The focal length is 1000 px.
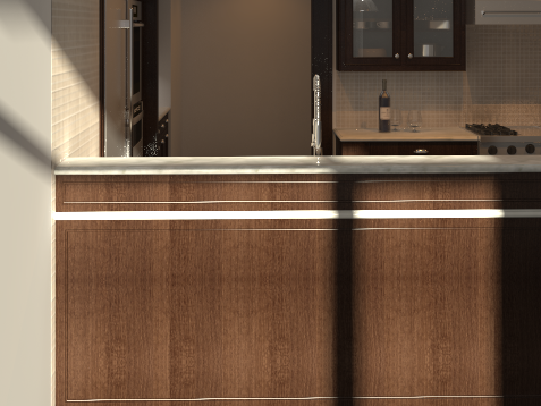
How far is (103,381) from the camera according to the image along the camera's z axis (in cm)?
429

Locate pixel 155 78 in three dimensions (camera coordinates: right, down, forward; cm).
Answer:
(-85, -91, 735)

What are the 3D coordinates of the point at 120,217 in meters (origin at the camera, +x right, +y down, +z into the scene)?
(-0.61, 0.05, 4.14)

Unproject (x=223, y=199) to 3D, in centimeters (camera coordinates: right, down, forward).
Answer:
(-19, -2, 417)

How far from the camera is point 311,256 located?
4218mm

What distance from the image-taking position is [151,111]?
24.2ft

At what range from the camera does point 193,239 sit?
4.19 m

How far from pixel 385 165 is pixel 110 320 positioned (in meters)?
1.29

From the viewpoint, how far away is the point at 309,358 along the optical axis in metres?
4.29

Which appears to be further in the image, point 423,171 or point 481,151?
point 481,151

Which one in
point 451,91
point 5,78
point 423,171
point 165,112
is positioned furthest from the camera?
point 165,112

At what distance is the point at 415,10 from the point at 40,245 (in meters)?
3.96

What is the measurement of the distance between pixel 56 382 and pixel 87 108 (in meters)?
1.32

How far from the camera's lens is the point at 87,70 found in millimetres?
4858

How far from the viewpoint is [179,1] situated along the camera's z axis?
10.3 metres

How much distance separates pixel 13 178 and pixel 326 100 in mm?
4244

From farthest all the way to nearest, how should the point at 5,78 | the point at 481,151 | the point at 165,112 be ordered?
the point at 165,112, the point at 481,151, the point at 5,78

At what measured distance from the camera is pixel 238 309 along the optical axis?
4.25m

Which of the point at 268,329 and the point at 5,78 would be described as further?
the point at 268,329

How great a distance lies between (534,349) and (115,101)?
9.14 feet

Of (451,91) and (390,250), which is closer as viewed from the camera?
(390,250)

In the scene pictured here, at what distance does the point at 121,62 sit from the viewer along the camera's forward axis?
20.1ft

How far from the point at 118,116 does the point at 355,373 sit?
244 centimetres
